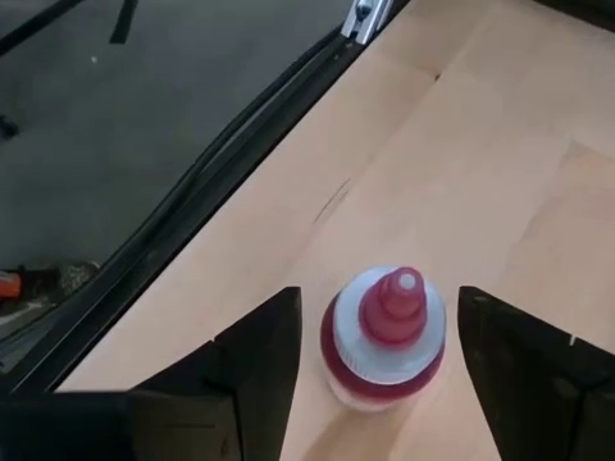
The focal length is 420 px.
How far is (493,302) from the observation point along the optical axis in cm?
9.0

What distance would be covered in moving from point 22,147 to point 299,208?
1365 millimetres

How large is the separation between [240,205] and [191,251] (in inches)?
1.34

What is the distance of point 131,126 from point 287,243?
1.24m

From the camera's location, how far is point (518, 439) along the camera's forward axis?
0.07m

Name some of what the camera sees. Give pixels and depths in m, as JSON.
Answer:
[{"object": "little food coloring bottle", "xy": [379, 339], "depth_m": 0.091}]

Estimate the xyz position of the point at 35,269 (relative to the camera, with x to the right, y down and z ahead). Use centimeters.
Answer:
(-68.0, 9.8, 109.9)

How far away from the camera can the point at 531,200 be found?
211 millimetres

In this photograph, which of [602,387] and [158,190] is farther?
[158,190]

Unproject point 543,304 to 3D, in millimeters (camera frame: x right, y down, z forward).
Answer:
(112, 35, 187)

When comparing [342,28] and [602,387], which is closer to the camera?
[602,387]

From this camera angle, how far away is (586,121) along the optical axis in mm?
232

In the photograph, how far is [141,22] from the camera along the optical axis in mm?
1502

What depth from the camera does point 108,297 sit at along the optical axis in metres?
0.20

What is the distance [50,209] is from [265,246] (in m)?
1.18

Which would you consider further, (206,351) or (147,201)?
(147,201)

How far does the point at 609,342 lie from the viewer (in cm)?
17.7

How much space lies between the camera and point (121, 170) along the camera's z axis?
48.06 inches
